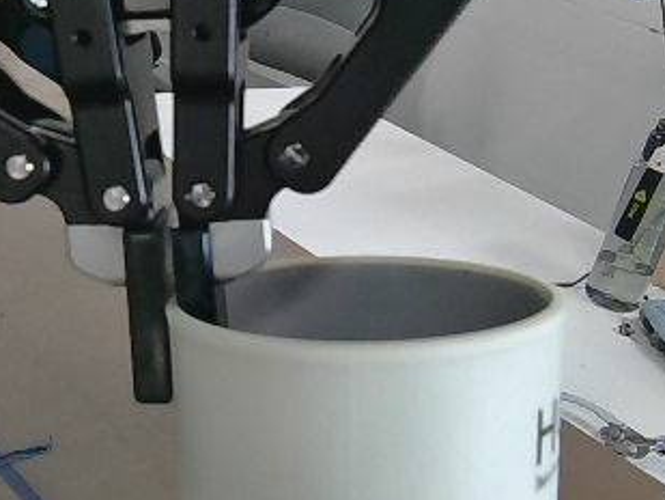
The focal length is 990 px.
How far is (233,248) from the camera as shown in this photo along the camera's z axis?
0.21 m

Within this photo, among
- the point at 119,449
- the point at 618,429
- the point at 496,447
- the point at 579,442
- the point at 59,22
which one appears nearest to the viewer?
the point at 496,447

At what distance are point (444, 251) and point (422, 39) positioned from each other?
1111 millimetres

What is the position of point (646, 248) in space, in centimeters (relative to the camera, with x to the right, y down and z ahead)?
(37.6, -0.2, 122.2)

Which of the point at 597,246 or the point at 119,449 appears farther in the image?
the point at 597,246

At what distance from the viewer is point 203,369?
0.18 meters

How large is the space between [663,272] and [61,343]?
907 millimetres

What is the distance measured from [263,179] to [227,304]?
0.111 ft

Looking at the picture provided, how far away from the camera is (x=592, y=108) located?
2.78 m

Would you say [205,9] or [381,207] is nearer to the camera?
[205,9]

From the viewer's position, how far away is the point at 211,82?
0.20 metres

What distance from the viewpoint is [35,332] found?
713 mm

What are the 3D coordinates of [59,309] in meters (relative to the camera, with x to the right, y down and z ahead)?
(-0.209, 0.045, 0.750)

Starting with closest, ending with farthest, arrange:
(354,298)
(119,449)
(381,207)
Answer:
(354,298) < (119,449) < (381,207)

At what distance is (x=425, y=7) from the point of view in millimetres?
192

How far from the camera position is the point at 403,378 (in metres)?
0.17

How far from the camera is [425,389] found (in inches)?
6.56

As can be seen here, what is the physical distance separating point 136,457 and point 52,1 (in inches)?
18.40

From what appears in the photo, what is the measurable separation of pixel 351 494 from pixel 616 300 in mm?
1140

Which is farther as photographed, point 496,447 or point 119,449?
point 119,449

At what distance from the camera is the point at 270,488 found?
17.4cm

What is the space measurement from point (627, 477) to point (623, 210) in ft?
1.76

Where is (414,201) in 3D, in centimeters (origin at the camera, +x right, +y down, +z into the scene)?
(11.6, -7.0, 143.4)
